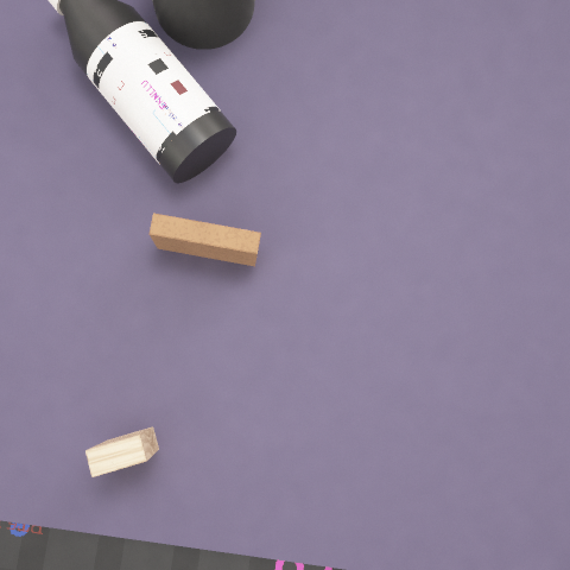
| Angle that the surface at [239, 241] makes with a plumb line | 90° |
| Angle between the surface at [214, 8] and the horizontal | 90° |
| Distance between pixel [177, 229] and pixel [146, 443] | 5.3 inches |
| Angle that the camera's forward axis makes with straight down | 9° |
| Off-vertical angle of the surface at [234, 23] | 1° |
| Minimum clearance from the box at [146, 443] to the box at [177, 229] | 4.8 inches |
